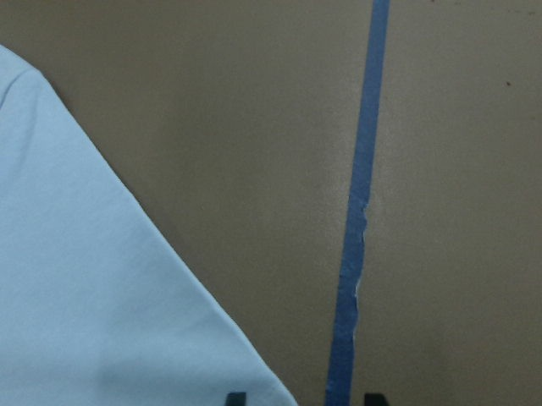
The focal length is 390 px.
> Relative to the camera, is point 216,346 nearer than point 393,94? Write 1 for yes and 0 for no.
1
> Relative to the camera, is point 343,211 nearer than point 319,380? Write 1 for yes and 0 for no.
0
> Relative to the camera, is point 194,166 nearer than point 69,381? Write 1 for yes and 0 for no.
0
